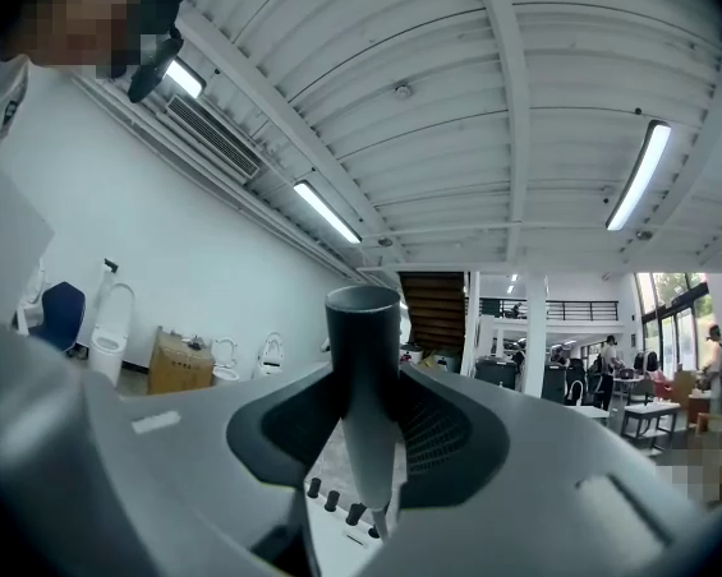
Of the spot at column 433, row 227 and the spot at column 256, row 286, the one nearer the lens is the spot at column 433, row 227.
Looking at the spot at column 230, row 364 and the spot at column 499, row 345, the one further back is the spot at column 499, row 345.
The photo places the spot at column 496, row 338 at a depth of 6.85 m.
